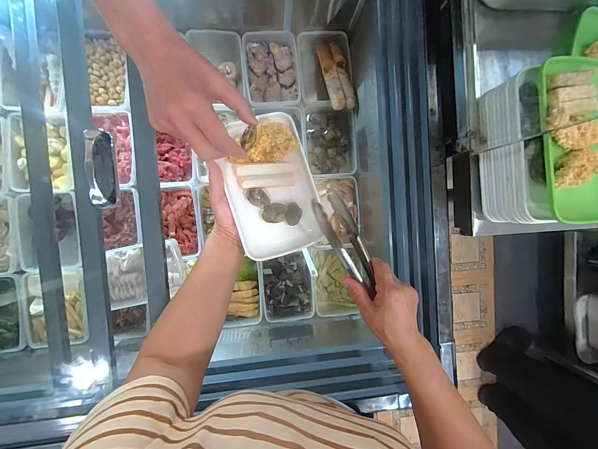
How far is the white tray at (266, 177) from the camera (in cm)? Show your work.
Opposite edges: (259, 115), (302, 250)
True size ≈ 21.9 cm
Size in pixels = √((302 − 259)² + (250 − 115)²) = 142 px
Focal length ≈ 260 px
Depth = focal length × true size / size in pixels = 260 × 21.9 / 142 = 40.1 cm
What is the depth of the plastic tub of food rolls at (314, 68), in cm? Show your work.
Opposite edges: (324, 30), (324, 104)
True size ≈ 18.6 cm
Size in pixels = 104 − 30 = 74 px
Depth = focal length × true size / size in pixels = 260 × 18.6 / 74 = 65.4 cm
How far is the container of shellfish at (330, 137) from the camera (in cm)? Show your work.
Opposite edges: (329, 108), (329, 174)
True size ≈ 17.1 cm
Size in pixels = 174 − 108 = 66 px
Depth = focal length × true size / size in pixels = 260 × 17.1 / 66 = 67.4 cm
